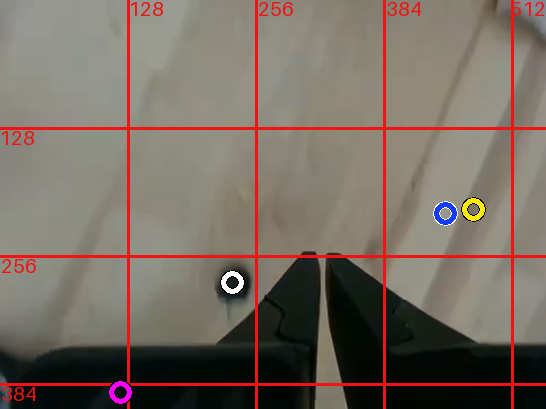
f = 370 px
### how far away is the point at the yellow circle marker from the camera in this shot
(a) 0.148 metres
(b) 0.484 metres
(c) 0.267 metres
c

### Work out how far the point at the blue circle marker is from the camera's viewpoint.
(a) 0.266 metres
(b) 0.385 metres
a

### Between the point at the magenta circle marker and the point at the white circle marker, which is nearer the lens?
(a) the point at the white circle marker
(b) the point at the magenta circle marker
b

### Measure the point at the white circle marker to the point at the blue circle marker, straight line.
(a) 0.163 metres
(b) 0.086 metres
a

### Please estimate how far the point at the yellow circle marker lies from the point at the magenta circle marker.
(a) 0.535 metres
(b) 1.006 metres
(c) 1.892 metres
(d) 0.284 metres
d

